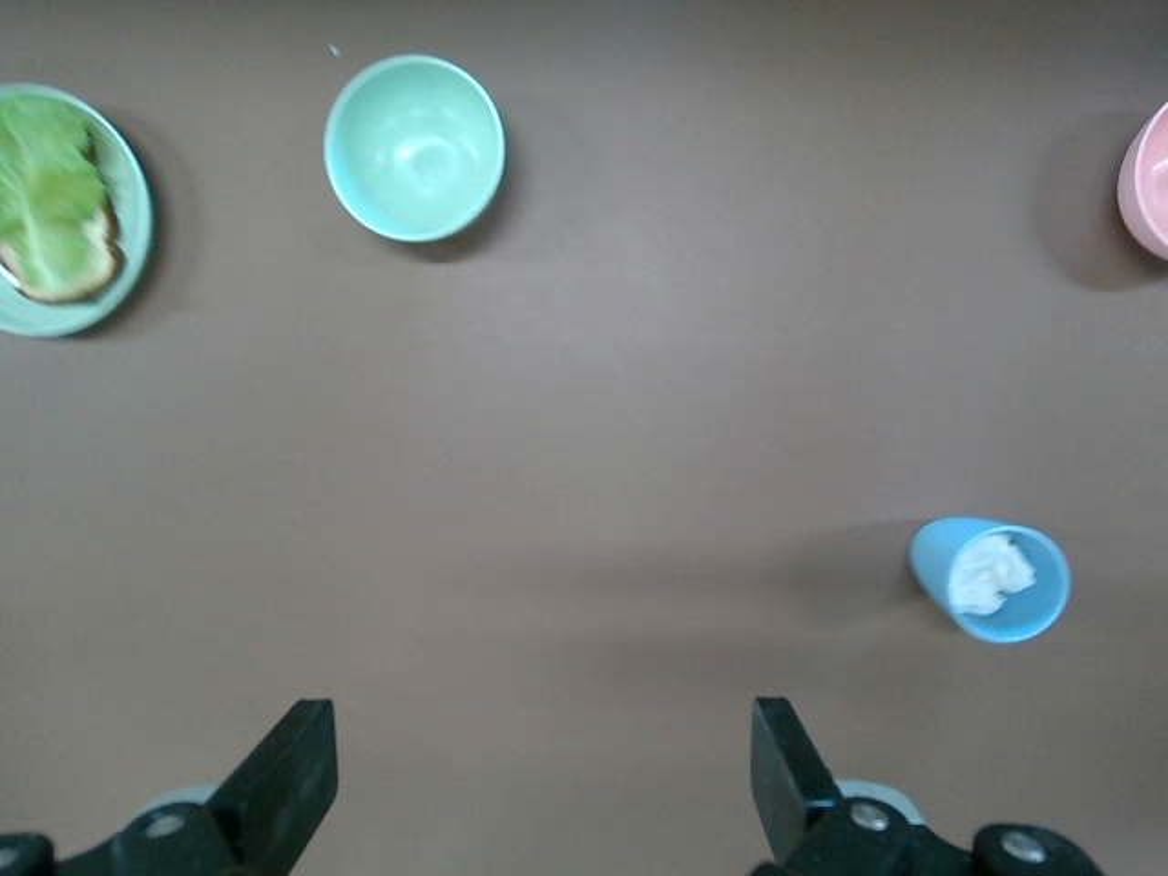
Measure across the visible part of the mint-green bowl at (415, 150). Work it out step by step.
Physical size ≈ 13.7 cm
Opposite edges: (334, 189), (495, 108)
Apparent size = √((495 − 334)² + (189 − 108)²) = 180 px
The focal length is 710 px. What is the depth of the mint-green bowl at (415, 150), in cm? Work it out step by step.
Distance = focal length × physical size / apparent size = 710 × 13.7 / 180 = 54.0 cm
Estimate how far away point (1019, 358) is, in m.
0.55
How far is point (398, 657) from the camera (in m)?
0.61
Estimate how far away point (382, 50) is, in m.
0.57
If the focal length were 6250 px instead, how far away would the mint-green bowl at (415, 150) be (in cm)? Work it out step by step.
Distance = focal length × physical size / apparent size = 6250 × 13.7 / 180 = 475.7 cm
